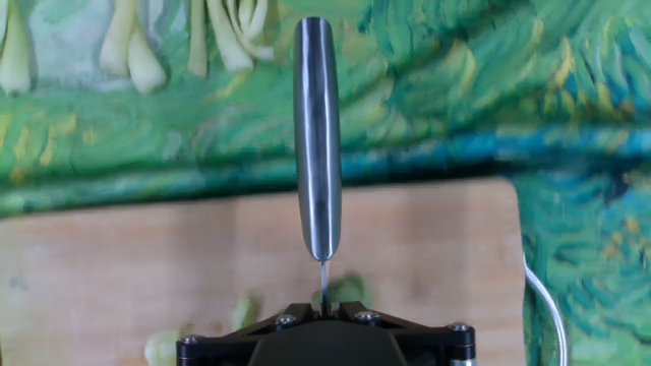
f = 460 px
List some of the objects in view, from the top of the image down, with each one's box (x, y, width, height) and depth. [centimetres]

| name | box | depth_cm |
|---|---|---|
| wooden cutting board | [0, 179, 525, 187] | 29.1 |
| chopped green vegetable piece | [311, 273, 62, 35] | 29.7 |
| chopped green vegetable piece | [232, 296, 29, 35] | 29.2 |

